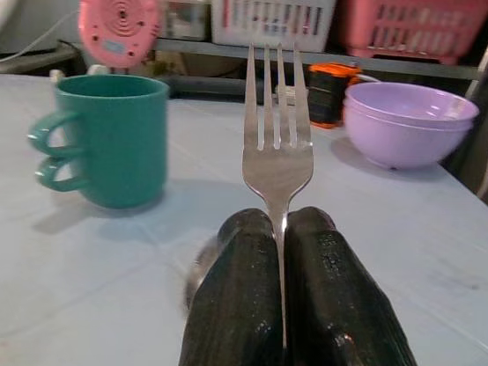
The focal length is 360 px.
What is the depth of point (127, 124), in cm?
24.0
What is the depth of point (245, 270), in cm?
6.5
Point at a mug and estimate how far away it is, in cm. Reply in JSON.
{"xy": [110, 114], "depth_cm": 23.2}
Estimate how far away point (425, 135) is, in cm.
36.1
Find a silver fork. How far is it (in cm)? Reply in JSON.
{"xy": [277, 172], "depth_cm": 11.5}
